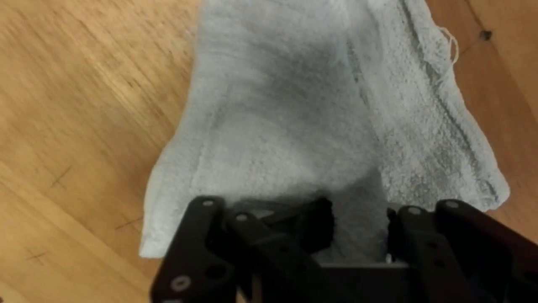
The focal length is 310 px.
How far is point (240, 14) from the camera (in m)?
0.138
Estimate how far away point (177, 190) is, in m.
0.147
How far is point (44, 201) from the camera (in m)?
0.170
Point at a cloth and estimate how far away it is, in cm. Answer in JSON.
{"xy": [328, 116], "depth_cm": 14.5}
